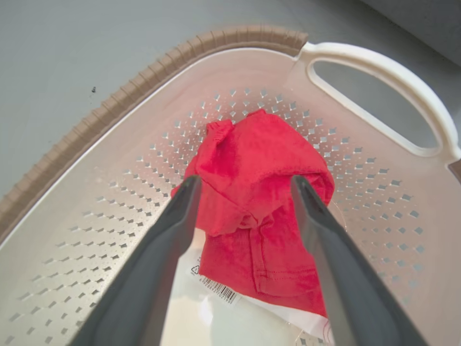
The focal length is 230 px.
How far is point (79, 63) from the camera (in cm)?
29.7
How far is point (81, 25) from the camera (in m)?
0.310
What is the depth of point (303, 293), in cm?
17.2
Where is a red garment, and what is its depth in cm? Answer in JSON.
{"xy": [255, 152], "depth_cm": 15.2}
